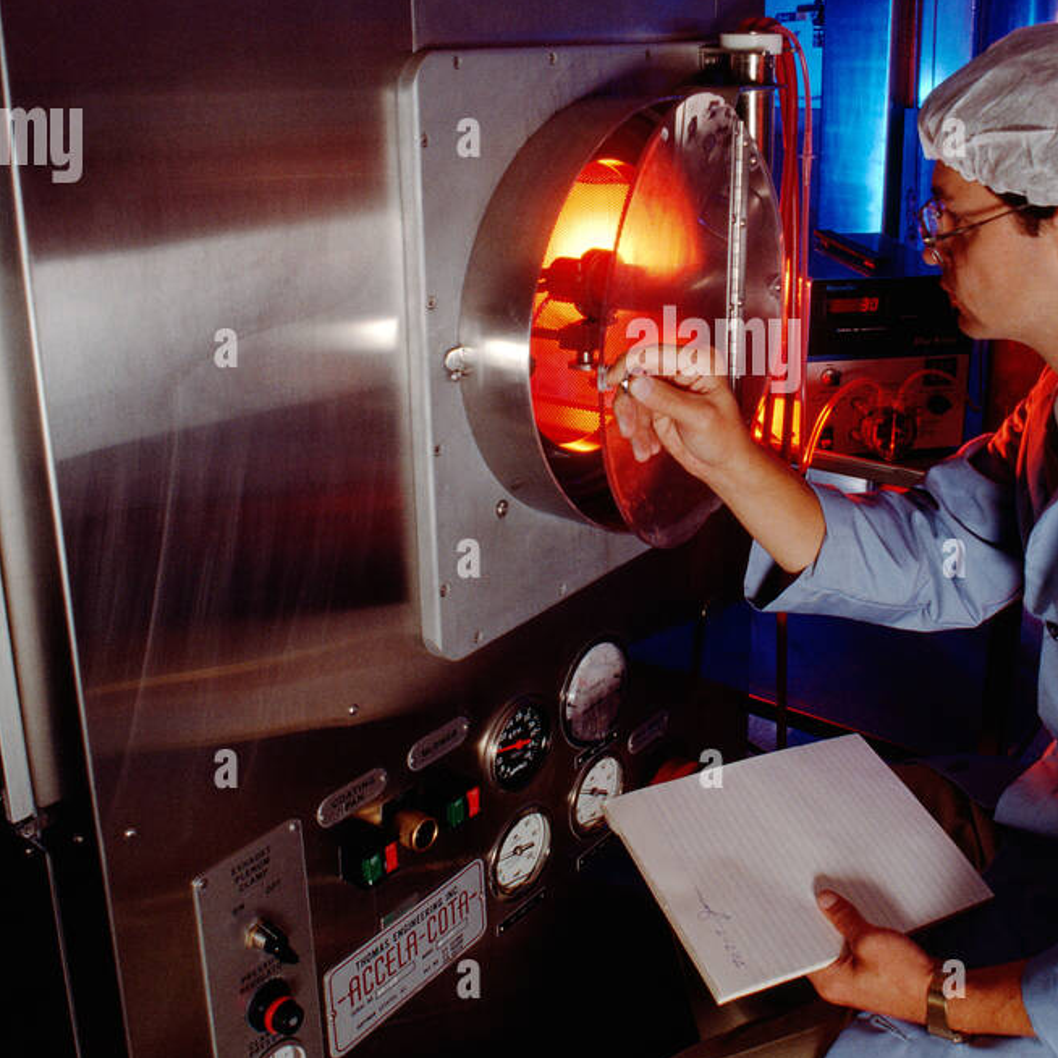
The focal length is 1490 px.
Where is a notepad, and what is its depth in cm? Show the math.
Pixel: (785, 858)
Opposite edges: (634, 863), (966, 858)
Size in pixels = sqrt((966 - 634)**2 + (863 - 858)**2) = 332 px
Actual size ~ 25.8 cm
Depth = focal length * actual size / size in pixels = 1490 * 25.8 / 332 = 115.8 cm
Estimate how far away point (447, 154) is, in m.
0.954
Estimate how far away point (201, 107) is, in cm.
83.2
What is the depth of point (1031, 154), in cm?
108.7
